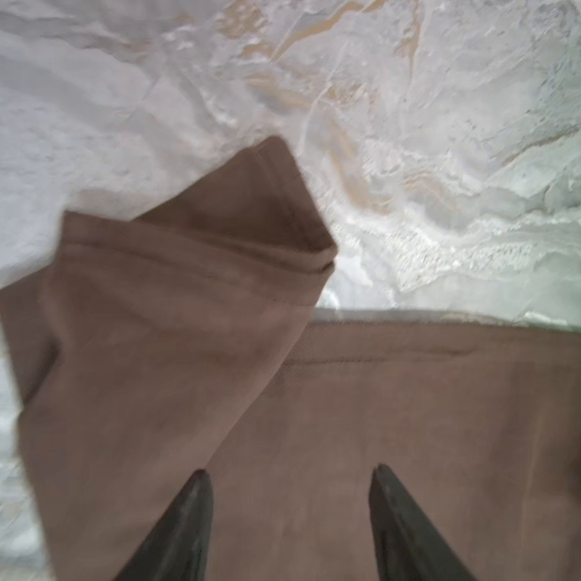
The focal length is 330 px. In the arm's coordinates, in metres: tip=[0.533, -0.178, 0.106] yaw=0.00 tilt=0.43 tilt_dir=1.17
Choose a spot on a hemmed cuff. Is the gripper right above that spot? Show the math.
Hemmed cuff: at (237, 226)
Going straight down, the gripper lands at: (260, 393)
Error right in the picture ≈ -0.011 m
Error up in the picture ≈ 0.080 m
Picture right, in the arm's axes = (cos(yaw), sin(yaw)) = (cos(0.00), sin(0.00)) = (1.000, 0.000)
Picture up, in the arm's axes = (-sin(yaw), cos(yaw)) = (0.000, 1.000)
Move = error right × picture right + error up × picture up = -0.011 × (1.000, 0.000) + 0.080 × (0.000, 1.000) = (-0.011, 0.080) m
New position = tip + move = (0.533, -0.178) + (-0.011, 0.080) = (0.522, -0.098) m
Length of the move = √((-0.011)² + 0.080²) = 0.081 m
Lined up (within 0.02 m)? 0.081 ≥ 0.02, so no
